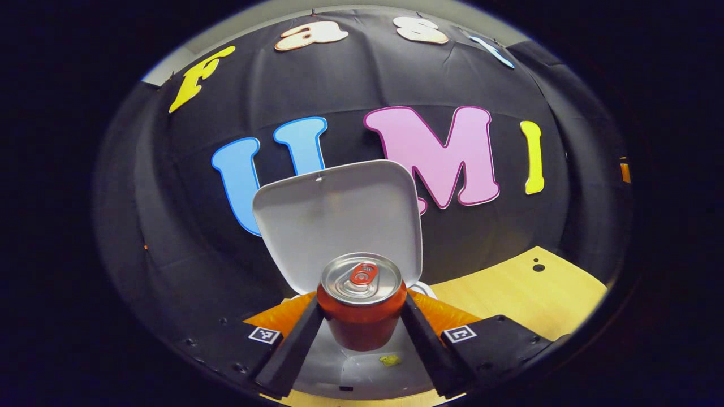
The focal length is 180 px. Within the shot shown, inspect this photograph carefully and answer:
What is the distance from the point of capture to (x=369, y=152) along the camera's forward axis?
1.254 ft

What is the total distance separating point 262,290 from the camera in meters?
0.52

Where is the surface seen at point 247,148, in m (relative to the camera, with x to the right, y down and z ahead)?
(-0.275, -0.165, 0.346)

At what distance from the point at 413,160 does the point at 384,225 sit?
25.5 centimetres

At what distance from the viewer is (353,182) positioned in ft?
0.60

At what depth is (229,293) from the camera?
495 millimetres

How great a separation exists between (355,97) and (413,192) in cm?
31.6

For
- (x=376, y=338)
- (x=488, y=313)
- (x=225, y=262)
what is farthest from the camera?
(x=225, y=262)

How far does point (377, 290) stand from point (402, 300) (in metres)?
0.02

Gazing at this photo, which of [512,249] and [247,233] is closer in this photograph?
[247,233]

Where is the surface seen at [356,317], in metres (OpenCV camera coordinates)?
(-0.004, 0.076, 0.093)

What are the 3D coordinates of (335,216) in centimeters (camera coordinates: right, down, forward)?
(-3.0, 0.9, 19.4)

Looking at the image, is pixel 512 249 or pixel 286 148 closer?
pixel 286 148

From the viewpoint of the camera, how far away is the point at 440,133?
371mm

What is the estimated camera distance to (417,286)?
0.23 m

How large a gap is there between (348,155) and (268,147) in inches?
7.51

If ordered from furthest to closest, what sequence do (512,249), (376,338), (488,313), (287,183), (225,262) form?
(512,249)
(225,262)
(488,313)
(287,183)
(376,338)

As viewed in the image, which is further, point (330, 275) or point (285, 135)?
point (285, 135)

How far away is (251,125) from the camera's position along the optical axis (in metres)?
0.33

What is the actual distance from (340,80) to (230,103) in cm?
30.4

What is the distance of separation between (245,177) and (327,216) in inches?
12.52

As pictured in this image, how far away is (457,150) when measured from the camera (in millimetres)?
383

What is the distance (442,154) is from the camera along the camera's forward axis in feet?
1.26
